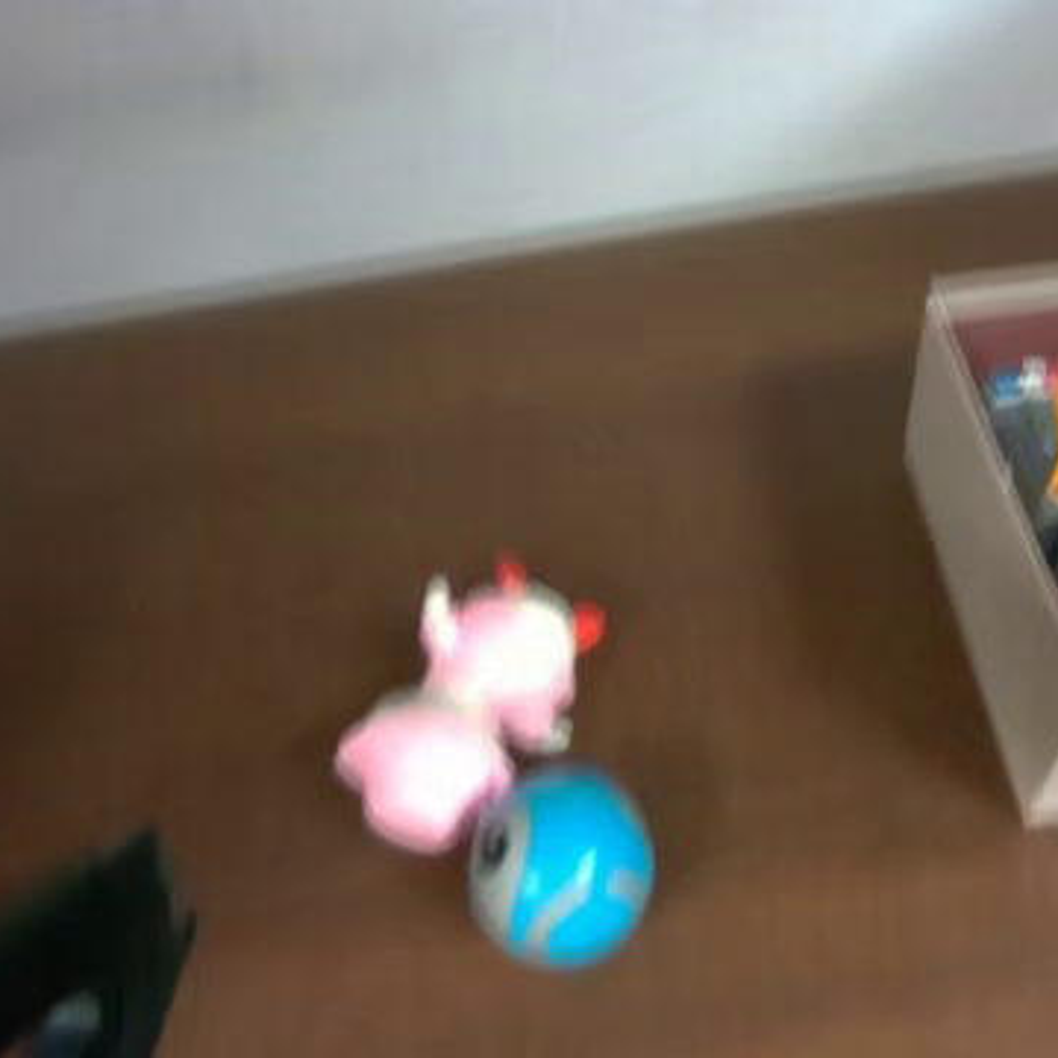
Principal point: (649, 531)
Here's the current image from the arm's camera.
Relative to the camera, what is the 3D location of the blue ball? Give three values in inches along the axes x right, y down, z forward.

[-1.0, 3.9, 11.3]

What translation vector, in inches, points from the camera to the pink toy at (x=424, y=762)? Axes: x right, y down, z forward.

[-2.9, 3.1, 12.6]

